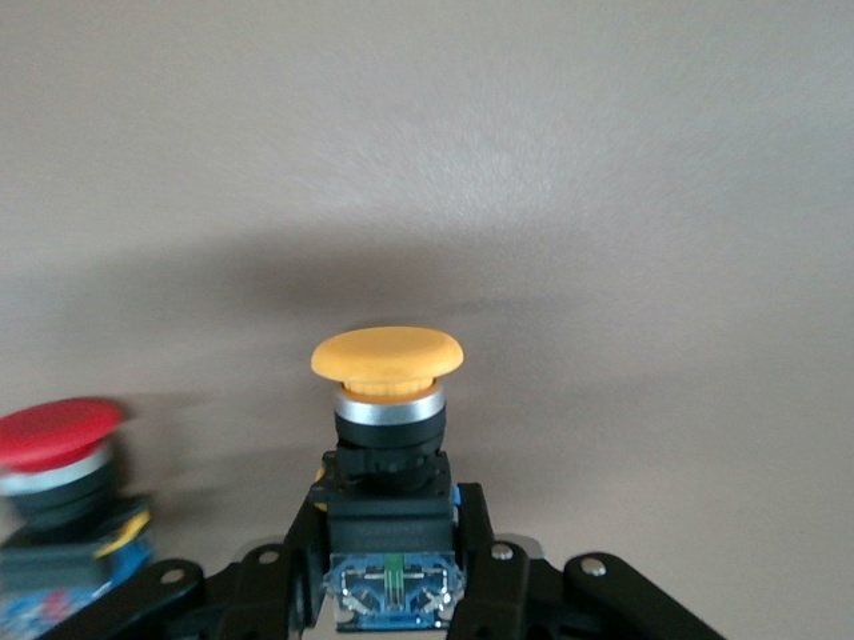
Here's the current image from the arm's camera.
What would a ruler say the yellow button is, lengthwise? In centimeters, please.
4.1 centimeters

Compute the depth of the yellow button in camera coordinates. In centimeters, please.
13.5 centimeters

